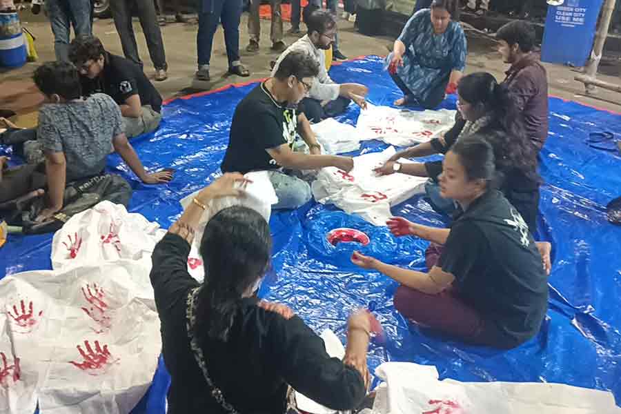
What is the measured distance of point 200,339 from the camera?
44.6 inches

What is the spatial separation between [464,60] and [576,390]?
2.87 m

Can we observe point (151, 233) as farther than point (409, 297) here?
Yes

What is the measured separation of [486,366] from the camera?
6.36 ft

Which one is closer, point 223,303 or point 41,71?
point 223,303

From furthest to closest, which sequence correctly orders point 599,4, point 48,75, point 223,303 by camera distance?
1. point 599,4
2. point 48,75
3. point 223,303

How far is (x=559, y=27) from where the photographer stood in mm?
5391

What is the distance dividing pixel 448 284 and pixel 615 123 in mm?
2879

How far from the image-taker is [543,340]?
2.04m

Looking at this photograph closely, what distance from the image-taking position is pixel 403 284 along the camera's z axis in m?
2.00

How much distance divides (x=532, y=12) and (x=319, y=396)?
6.67m

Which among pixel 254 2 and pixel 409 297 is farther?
pixel 254 2

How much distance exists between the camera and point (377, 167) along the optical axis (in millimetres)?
3053

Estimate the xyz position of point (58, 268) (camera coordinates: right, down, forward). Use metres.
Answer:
(-1.00, 0.24, 2.16)

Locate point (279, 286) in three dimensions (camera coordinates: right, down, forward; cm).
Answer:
(-13, 33, 230)

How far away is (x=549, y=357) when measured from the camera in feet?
6.48

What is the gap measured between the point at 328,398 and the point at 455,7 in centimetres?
363

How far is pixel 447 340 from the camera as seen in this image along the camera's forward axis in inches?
79.7

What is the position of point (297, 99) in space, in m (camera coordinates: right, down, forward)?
(-0.06, -0.49, 2.49)

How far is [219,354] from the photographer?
1124mm

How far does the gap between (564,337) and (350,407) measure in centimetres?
125

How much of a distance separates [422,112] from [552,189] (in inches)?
48.6

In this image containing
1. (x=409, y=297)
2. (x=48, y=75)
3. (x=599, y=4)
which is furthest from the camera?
(x=599, y=4)
